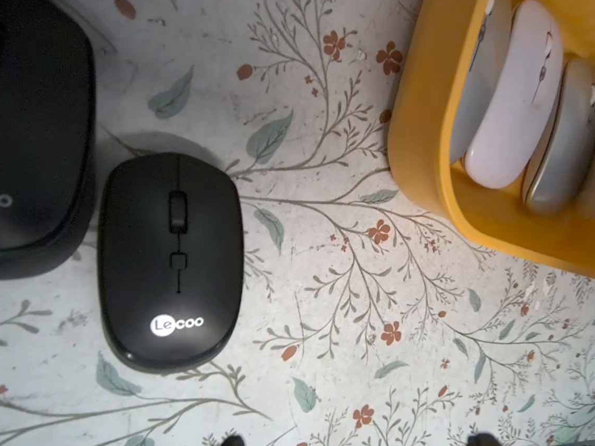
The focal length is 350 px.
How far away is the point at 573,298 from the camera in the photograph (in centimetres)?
31.9

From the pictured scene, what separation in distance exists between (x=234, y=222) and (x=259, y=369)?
0.091m

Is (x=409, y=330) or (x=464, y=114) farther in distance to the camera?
(x=409, y=330)

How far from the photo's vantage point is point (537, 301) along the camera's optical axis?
0.974 feet

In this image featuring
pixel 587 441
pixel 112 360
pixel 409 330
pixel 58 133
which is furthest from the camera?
pixel 587 441

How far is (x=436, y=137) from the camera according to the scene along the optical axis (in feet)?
0.495

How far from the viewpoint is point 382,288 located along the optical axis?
23.0 centimetres

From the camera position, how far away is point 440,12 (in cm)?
17.1

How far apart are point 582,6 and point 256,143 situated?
0.723 feet

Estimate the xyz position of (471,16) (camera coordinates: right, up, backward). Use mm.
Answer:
(73, 80, -143)

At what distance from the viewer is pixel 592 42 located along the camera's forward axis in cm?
22.9

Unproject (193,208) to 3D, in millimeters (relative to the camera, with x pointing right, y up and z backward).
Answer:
(-42, 5, -160)

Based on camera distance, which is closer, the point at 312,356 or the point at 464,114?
the point at 464,114

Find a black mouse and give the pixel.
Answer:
(173,260)

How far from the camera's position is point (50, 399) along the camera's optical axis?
175 millimetres

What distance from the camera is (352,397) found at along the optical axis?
238mm

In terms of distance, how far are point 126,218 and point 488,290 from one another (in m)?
0.259

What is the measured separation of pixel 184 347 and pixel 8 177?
0.273ft
